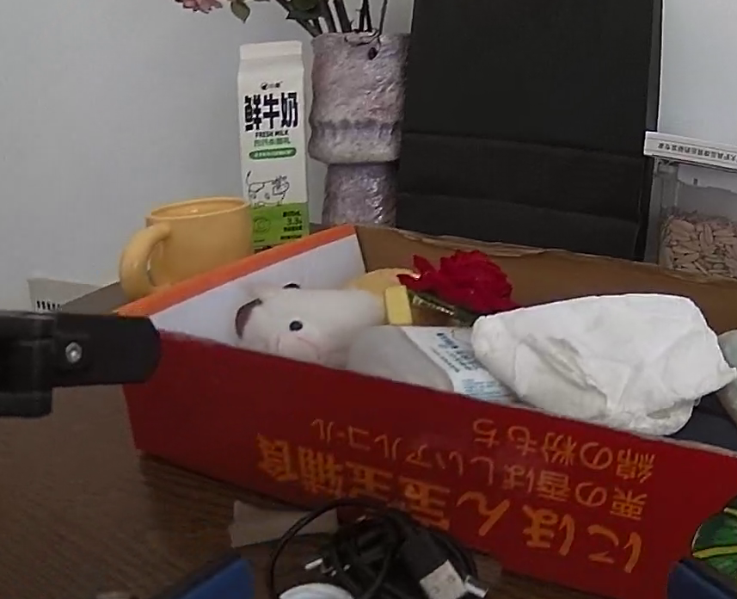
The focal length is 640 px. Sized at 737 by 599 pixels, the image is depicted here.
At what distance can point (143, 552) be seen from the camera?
23.3 centimetres

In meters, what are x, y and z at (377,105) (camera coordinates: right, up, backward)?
(0.005, 0.211, -0.673)

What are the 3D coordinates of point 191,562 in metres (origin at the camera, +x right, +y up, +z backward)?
(-0.072, -0.098, -0.228)

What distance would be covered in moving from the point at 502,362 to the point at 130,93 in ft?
3.172

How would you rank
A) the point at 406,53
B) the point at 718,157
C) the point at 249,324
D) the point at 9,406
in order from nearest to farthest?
1. the point at 9,406
2. the point at 249,324
3. the point at 718,157
4. the point at 406,53

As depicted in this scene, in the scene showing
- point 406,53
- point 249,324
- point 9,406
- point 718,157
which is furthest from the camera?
point 406,53

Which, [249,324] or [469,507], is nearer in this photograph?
[469,507]

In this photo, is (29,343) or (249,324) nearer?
(29,343)

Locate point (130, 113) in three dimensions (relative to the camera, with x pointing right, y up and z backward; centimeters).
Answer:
(-41.3, 33.0, -102.2)

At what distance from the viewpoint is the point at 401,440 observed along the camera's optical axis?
0.710 feet

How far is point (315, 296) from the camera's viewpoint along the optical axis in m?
0.341

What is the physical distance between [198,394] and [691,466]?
194 millimetres

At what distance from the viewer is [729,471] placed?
16.0 centimetres

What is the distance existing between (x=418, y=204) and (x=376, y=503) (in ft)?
1.617

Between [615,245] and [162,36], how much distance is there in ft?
2.558

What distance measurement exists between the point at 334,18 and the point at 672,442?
0.630 m

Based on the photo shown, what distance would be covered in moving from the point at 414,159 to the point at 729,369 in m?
0.469

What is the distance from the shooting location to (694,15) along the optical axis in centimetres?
57.8

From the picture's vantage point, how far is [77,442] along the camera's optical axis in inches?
12.59

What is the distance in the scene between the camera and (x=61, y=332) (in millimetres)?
140

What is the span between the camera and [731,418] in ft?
0.836

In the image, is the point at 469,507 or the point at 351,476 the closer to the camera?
the point at 469,507

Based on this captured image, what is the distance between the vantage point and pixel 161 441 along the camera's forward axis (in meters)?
0.292
